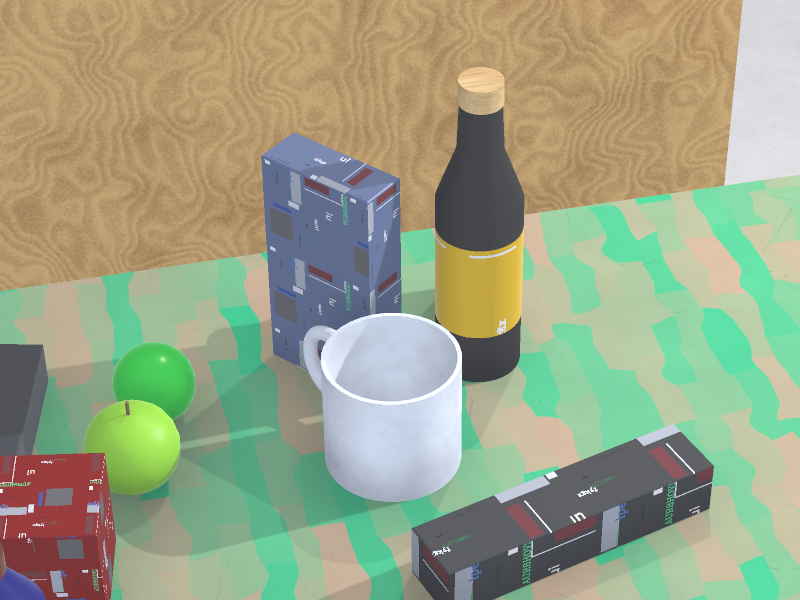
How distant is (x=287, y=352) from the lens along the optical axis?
154.8cm

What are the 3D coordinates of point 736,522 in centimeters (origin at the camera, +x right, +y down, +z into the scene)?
(21.8, 14.4, 142.4)

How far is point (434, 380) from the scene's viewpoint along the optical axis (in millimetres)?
1479

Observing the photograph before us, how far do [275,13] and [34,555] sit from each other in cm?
67.0

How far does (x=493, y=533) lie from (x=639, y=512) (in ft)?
0.331

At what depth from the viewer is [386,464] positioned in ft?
4.664

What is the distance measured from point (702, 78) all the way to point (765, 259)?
39.3 centimetres

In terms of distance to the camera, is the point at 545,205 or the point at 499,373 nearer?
the point at 499,373

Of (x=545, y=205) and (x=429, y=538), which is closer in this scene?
(x=429, y=538)

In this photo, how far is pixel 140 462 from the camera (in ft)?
4.639

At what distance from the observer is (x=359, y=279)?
4.773ft

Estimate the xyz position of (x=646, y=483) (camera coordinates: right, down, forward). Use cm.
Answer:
(15.6, 11.6, 139.6)

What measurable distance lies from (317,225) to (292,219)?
22 millimetres

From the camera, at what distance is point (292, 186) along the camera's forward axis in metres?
1.448

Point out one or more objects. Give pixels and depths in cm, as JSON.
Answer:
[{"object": "box", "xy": [327, 241], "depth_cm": 145.5}, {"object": "mug", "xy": [389, 432], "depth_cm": 140.4}]

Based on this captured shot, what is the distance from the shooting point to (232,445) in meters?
1.487

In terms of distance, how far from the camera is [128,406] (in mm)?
1420

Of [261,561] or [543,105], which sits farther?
[543,105]
